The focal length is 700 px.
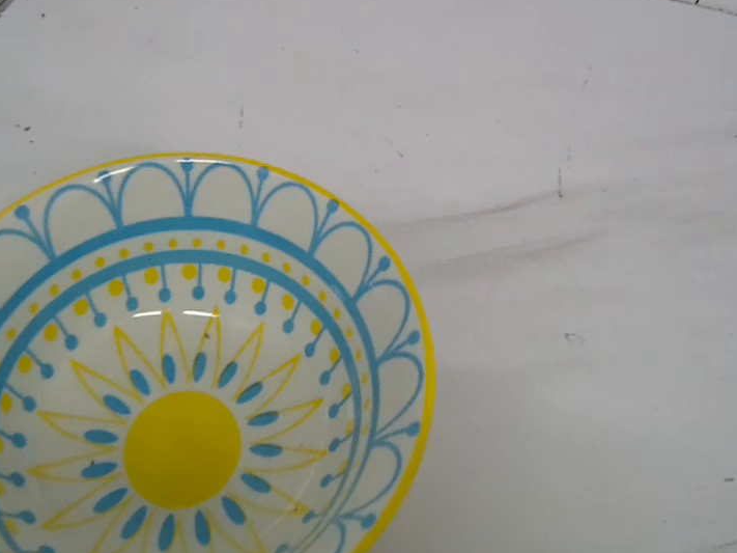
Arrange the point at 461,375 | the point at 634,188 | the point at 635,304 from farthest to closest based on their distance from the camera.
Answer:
the point at 634,188
the point at 635,304
the point at 461,375

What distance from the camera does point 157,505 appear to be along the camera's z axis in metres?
0.185

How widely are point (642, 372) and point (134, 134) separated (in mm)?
198

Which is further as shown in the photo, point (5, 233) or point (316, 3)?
point (316, 3)

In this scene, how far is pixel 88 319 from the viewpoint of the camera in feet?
0.629

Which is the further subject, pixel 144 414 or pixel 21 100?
pixel 21 100

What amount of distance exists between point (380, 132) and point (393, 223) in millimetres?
46

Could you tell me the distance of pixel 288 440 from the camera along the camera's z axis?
19.4 centimetres

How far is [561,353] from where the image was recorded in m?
0.235

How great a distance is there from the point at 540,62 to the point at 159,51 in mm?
177

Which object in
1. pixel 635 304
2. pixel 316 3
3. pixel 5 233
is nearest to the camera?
pixel 5 233

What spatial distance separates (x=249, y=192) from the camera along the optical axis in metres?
0.191

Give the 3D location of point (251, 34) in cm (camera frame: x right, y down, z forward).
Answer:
(-5.4, -10.5, 31.1)

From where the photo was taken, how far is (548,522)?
20.4 cm

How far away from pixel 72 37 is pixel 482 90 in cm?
18.4

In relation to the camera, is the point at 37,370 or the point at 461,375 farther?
the point at 461,375

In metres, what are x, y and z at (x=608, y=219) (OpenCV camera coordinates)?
(0.091, -0.022, 0.273)

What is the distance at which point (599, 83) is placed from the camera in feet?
1.075

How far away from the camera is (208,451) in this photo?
19.4 centimetres

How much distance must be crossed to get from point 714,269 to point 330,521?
0.179 m

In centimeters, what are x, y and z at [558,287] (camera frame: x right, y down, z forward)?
(6.5, 0.3, 25.0)

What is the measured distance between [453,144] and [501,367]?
9.5cm

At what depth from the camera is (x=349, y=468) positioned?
0.567 ft
